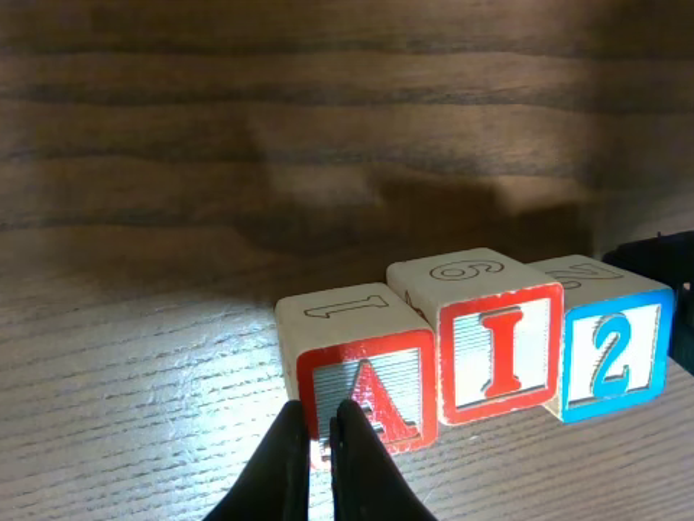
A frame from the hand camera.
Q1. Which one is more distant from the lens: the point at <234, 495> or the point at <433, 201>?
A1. The point at <433, 201>.

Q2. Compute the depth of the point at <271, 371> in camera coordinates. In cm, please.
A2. Approx. 12.2 cm.

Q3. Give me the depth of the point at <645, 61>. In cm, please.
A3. Approx. 12.8 cm.

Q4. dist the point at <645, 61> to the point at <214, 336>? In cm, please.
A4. Approx. 13.3 cm.

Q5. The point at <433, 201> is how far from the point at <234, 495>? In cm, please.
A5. Approx. 8.5 cm.

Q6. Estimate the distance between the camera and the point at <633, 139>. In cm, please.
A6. Approx. 13.4 cm.

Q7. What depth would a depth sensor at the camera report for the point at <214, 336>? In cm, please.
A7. Approx. 11.5 cm.

